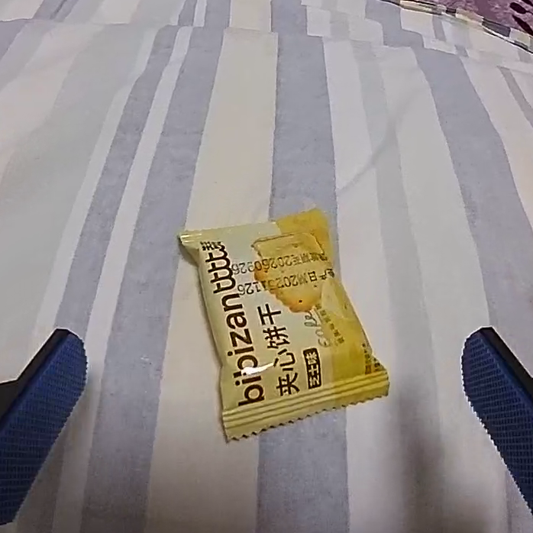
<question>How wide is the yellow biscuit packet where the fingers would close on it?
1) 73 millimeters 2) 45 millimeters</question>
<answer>2</answer>
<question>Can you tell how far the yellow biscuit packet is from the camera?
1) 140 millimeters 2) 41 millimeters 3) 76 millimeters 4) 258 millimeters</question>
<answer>1</answer>
